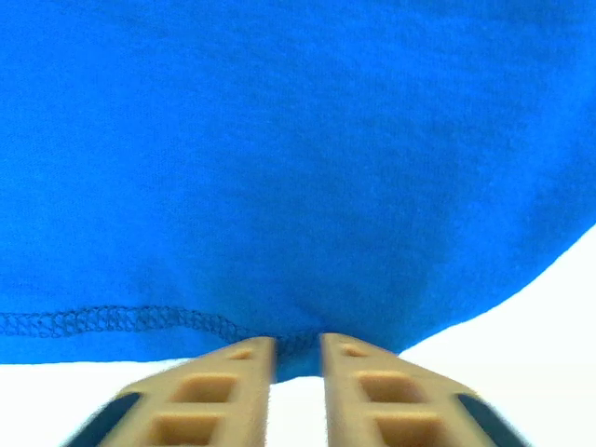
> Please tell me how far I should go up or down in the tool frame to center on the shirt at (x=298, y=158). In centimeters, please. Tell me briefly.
It's 4.1 cm up in the gripper's frame.
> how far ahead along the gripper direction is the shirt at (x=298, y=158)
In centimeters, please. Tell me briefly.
About 3.3 cm along the axis.
